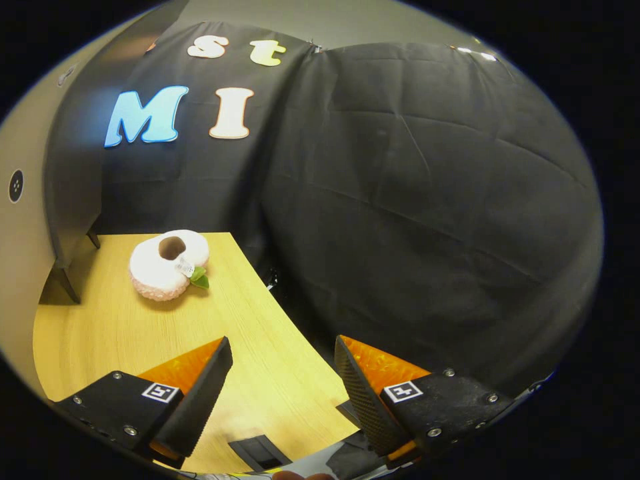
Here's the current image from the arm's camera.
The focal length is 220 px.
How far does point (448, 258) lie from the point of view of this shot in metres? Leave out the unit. 0.537
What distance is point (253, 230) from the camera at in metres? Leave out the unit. 0.969
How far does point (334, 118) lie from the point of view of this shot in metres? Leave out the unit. 0.727
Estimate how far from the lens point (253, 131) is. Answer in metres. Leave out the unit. 0.807
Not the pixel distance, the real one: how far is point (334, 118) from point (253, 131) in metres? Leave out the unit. 0.361
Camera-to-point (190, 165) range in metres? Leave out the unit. 0.689
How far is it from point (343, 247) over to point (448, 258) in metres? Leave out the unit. 0.353
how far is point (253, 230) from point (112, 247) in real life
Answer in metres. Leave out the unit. 0.637
